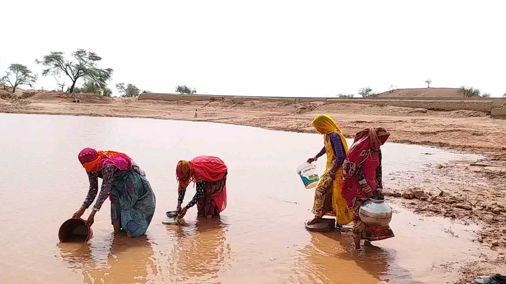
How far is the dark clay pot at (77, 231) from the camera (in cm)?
441.8
